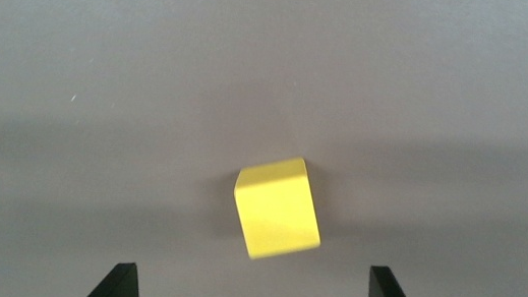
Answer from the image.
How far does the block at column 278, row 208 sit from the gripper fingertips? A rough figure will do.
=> Close to 10 centimetres.
